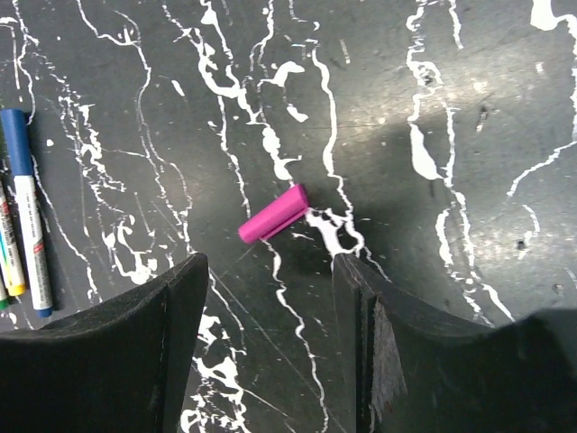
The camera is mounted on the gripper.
Can you tell how far the spot at [53, 138] is from the camera? Use millimeters. Digits only.
Answer:
225
depth from camera for the spot at [318, 286]
Use millimeters. Digits only.
Answer:
194
What's the camera's distance to the spot at [551, 90]? Use millimeters. Digits only.
Answer:
146
